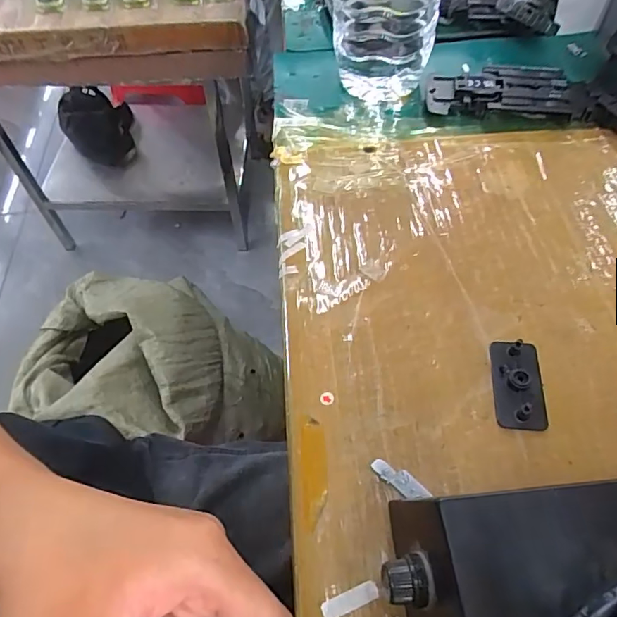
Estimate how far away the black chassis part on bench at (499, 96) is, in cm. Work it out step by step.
Edges: (425, 89), (590, 95)
Physical span ≈ 10.9 cm
Span in pixels = √((590 - 425)² + (95 - 89)²) = 165 px
Focal length ≈ 490 px
Distance from the camera = focal length · physical span / span in pixels = 490 · 10.9 / 165 = 32.4 cm
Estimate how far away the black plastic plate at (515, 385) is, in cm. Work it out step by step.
Edges: (512, 341), (523, 430)
Physical span ≈ 3.8 cm
Span in pixels = √((523 - 512)² + (430 - 341)²) = 90 px
Distance from the camera = focal length · physical span / span in pixels = 490 · 3.8 / 90 = 20.7 cm
